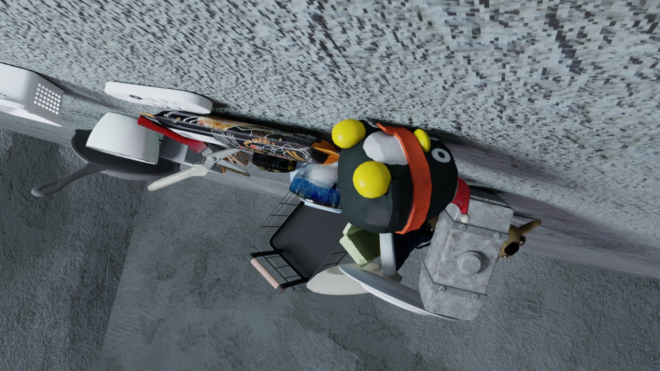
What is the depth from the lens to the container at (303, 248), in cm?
103.6
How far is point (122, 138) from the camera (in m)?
0.778
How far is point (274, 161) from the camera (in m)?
0.748
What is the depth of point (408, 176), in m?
0.376
